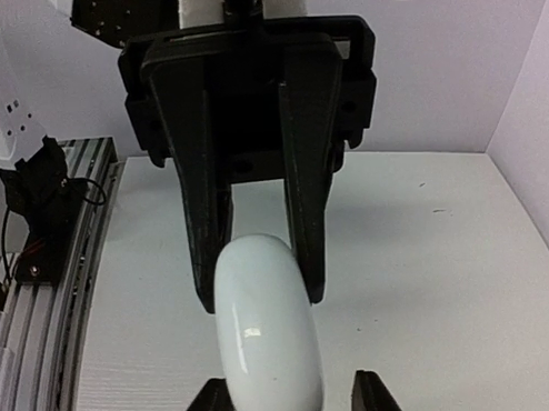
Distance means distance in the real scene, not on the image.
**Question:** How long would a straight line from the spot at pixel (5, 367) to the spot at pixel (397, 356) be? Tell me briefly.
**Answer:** Just about 18.5 in.

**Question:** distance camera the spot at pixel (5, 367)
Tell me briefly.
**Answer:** Approximately 13.8 in.

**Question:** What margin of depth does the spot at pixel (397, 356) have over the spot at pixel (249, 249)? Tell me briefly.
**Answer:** Around 12.6 in deeper.

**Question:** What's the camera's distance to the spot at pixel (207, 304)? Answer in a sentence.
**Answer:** That's 4.2 in.

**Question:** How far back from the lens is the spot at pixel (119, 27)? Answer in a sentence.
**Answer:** Its depth is about 8.4 in.

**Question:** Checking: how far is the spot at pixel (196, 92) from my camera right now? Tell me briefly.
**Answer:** About 4.5 in from the camera.

